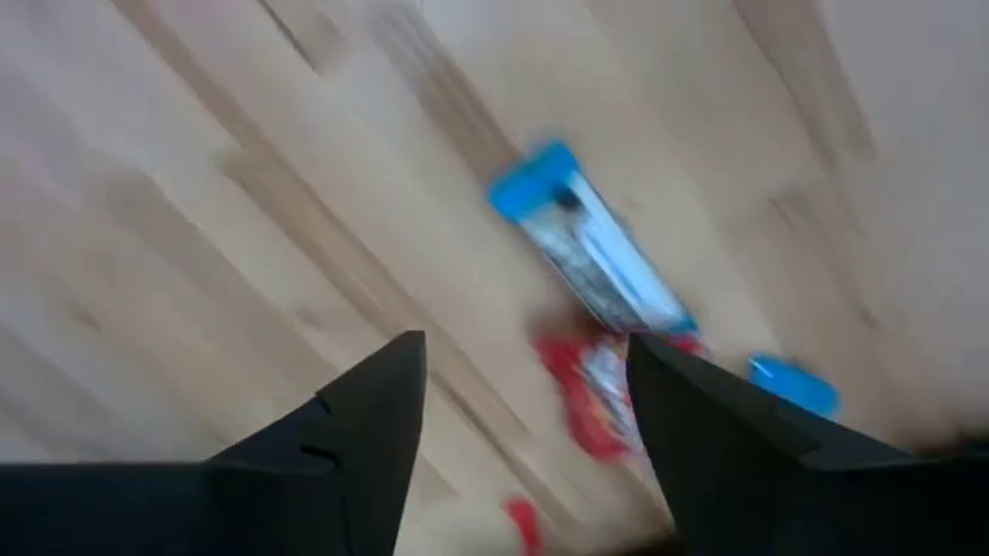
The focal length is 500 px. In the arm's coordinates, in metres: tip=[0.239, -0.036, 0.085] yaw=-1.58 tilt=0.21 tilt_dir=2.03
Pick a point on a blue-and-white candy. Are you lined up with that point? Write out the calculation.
Blue-and-white candy: pixel (595, 255)
Spot straight below the gripper: (562, 228)
Error right in the image ≈ 0.013 m
Error up in the image ≈ -0.010 m
Image right, in the arm's axes = (cos(yaw), sin(yaw)) = (cos(-1.58), sin(-1.58)) = (-0.009, -1.000)
Image up, in the arm's axes = (-sin(yaw), cos(yaw)) = (1.000, -0.009)
Move = error right * image right + error up * image up = 0.013 * (-0.009, -1.000) + (-0.010) * (1.000, -0.009) = (-0.010, -0.013) m
New position = tip + move = (0.239, -0.036) + (-0.010, -0.013) = (0.229, -0.049) m
Length of the move = sqrt((-0.010)^2 + (-0.013)^2) = 0.016 m
Lined up (within 0.02 m)? 0.016 < 0.02, so yes
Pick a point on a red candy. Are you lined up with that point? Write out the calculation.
Red candy: pixel (595, 393)
Spot straight below the gripper: (562, 228)
Error right in the image ≈ 0.019 m
Error up in the image ≈ -0.070 m
Image right, in the arm's axes = (cos(yaw), sin(yaw)) = (cos(-1.58), sin(-1.58)) = (-0.009, -1.000)
Image up, in the arm's axes = (-sin(yaw), cos(yaw)) = (1.000, -0.009)
Move = error right * image right + error up * image up = 0.019 * (-0.009, -1.000) + (-0.070) * (1.000, -0.009) = (-0.070, -0.018) m
New position = tip + move = (0.239, -0.036) + (-0.070, -0.018) = (0.169, -0.054) m
Length of the move = sqrt((-0.070)^2 + (-0.018)^2) = 0.072 m
Lined up (within 0.02 m)? 0.072 >= 0.02, so no
